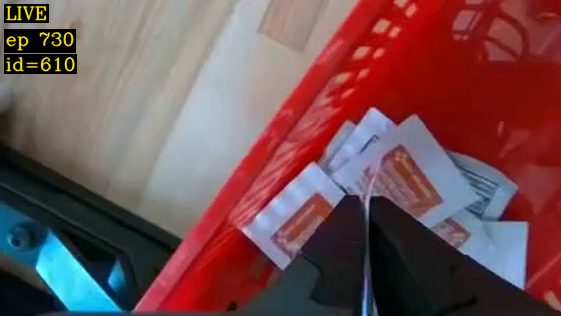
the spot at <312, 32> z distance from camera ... 5.5 inches.
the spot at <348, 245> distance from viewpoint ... 3.0 inches.
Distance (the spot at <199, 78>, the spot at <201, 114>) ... 0.5 inches.
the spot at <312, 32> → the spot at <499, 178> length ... 2.9 inches.
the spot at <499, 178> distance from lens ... 5.3 inches.
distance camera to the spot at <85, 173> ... 6.9 inches.
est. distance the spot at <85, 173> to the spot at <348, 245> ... 5.0 inches.
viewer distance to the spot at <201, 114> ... 6.2 inches.
